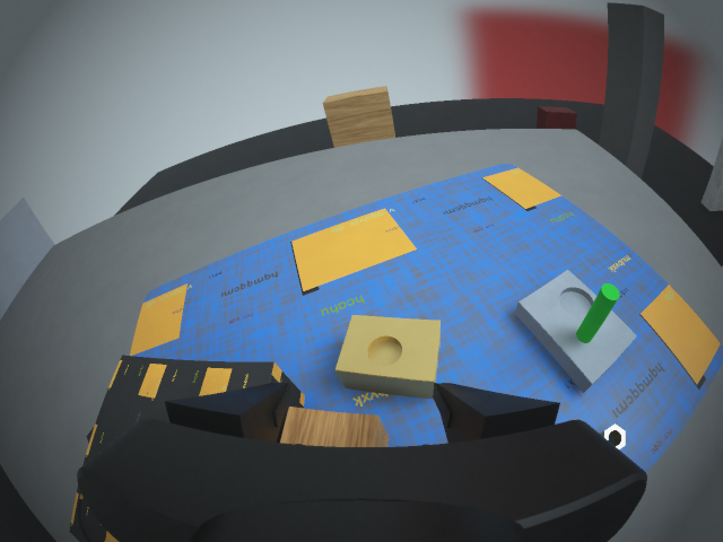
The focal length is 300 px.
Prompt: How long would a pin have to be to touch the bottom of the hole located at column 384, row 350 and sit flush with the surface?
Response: roughly 0.3 inches

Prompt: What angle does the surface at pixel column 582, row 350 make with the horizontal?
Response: roughly 0°

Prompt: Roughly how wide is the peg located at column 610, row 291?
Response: roughly 0.6 inches

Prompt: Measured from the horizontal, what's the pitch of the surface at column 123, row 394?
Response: roughly 0°

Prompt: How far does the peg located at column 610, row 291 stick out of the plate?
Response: roughly 2.1 inches

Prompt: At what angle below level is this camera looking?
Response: roughly 43°

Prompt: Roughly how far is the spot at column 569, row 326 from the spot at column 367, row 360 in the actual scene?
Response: roughly 6.5 inches

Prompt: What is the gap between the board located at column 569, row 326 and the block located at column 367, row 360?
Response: roughly 2.9 inches

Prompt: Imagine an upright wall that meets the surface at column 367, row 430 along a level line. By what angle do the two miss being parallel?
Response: roughly 90°

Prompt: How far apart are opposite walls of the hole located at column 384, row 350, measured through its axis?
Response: roughly 1.0 inches

